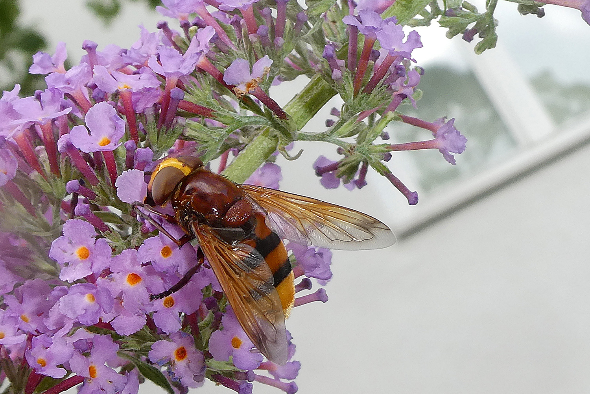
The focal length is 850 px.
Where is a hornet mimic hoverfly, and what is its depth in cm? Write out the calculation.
Location: (252, 240)
Edges: (148, 187), (387, 246)
Size in pixels = √((387 − 148)² + (246 − 187)²) = 246 px
True size ≈ 2.4 cm
Distance from the camera = focal length × true size / size in pixels = 850 × 2.4 / 246 = 8.3 cm
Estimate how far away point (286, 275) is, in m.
0.09
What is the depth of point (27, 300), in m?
0.08
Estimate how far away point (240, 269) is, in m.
0.08
